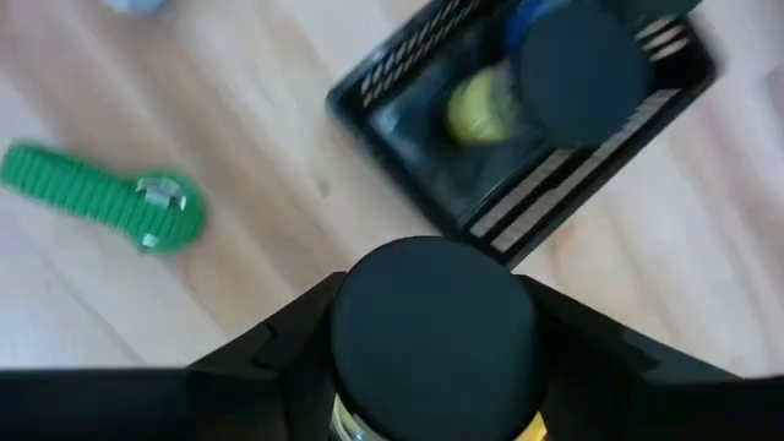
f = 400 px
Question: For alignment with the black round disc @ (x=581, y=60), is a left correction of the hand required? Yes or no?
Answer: No

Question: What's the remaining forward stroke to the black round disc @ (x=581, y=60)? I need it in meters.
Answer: ~0.041 meters

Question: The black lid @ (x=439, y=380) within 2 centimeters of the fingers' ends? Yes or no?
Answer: No

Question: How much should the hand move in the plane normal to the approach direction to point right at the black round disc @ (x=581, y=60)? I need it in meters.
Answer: 0.050 meters to the right, 0.060 meters up

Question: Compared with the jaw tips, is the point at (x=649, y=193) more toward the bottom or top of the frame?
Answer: Top

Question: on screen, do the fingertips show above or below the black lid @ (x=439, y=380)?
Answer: Above

